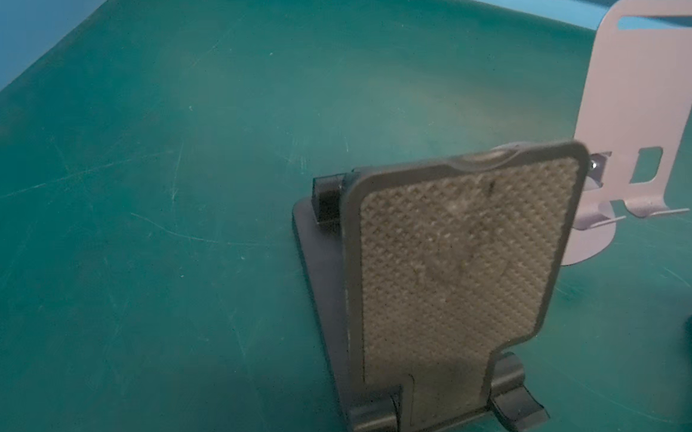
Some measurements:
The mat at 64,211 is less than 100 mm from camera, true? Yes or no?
No.
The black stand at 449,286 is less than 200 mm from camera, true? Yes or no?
Yes.
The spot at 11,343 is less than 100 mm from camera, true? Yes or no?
No.
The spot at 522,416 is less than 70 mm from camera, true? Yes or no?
No.
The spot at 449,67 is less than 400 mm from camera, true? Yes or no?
Yes.
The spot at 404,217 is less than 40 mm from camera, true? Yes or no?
No.
